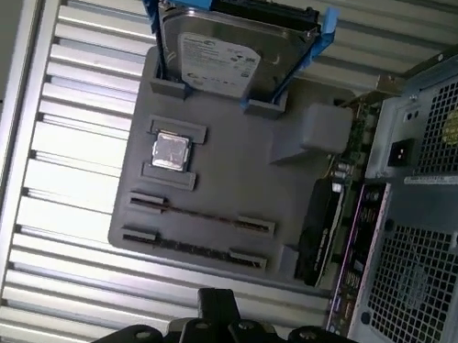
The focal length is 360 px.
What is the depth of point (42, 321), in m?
0.375
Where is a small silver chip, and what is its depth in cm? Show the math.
Location: (169, 148)
Edges: (167, 168), (174, 133)
Apparent span = √((174 - 167)² + (168 - 133)²) = 36 px
Real span ≈ 3.4 cm
Depth = focal length · real span / apparent span = 360 · 3.4 / 36 = 34.0 cm
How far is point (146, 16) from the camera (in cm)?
36.4
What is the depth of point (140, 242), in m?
0.346
